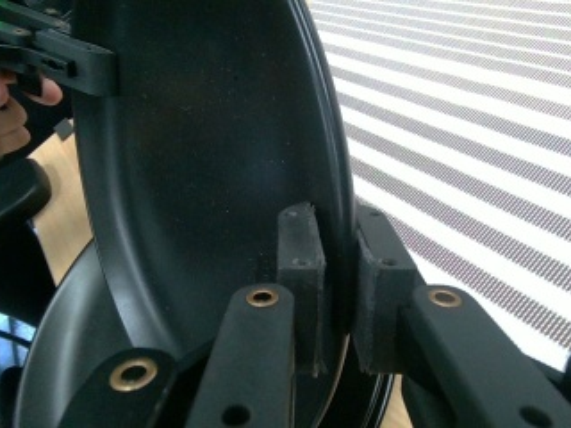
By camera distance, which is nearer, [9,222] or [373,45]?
[373,45]

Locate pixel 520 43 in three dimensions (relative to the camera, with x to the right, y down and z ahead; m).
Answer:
(0.158, -0.115, 0.255)

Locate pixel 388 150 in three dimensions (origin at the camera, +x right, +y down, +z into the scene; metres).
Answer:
(0.067, -0.041, 0.251)

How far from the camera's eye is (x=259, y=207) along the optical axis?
0.399 ft

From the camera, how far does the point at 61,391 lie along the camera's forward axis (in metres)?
0.23

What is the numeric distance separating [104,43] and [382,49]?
210mm

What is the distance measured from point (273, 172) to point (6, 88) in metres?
0.20

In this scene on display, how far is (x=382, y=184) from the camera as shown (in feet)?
0.78

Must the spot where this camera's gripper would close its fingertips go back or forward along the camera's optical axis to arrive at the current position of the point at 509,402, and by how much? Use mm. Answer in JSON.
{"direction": "back", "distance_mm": 66}

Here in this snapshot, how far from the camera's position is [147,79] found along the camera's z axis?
0.617 ft

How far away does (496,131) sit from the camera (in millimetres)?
225

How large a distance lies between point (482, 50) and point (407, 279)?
0.854 ft

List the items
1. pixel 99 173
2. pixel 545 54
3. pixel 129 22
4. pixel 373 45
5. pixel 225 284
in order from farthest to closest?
1. pixel 373 45
2. pixel 545 54
3. pixel 99 173
4. pixel 129 22
5. pixel 225 284

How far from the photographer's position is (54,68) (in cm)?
19.8

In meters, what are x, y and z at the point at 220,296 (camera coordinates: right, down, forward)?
(-0.027, 0.034, 0.161)

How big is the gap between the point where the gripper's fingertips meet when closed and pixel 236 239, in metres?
0.04

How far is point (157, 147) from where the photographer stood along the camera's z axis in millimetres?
185

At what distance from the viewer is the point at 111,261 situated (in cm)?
20.0

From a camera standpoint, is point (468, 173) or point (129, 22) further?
point (468, 173)

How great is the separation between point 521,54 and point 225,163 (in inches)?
8.89

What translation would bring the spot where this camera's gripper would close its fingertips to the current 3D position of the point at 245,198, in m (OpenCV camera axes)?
(-0.025, -0.011, 0.018)

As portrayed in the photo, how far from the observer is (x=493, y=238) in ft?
0.63

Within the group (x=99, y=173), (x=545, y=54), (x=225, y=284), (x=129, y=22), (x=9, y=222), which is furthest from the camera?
(x=9, y=222)

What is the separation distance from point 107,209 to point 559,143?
0.805 ft

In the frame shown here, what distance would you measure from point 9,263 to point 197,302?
1.191ft

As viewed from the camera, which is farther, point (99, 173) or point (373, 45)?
point (373, 45)

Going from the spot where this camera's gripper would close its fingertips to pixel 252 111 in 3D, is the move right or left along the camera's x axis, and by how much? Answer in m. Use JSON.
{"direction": "left", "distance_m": 0.021}
